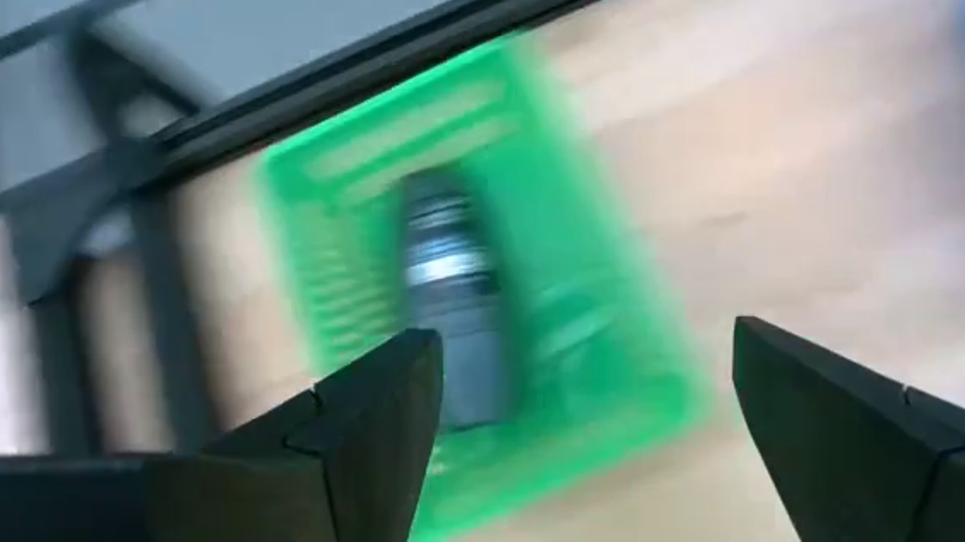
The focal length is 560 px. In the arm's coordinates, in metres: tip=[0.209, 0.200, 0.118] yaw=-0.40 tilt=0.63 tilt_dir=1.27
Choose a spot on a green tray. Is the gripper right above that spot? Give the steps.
Green tray: pixel (325, 252)
Where the gripper would land: (581, 367)
Gap right in the picture ≈ -0.103 m
Gap up in the picture ≈ 0.046 m
Picture right, in the arm's axes = (cos(yaw), sin(yaw)) = (cos(-0.40), sin(-0.40)) = (0.921, -0.389)
Picture up, in the arm's axes = (-sin(yaw), cos(yaw)) = (0.389, 0.921)
Move = gap right × picture right + gap up × picture up = -0.103 × (0.921, -0.389) + 0.046 × (0.389, 0.921) = (-0.077, 0.082) m
Goal = tip + move = (0.209, 0.200) + (-0.077, 0.082) = (0.132, 0.282) m
Length of the move = √((-0.077)² + 0.082²) = 0.112 m
Lined up (within 0.02 m)? 0.112 ≥ 0.02, so no
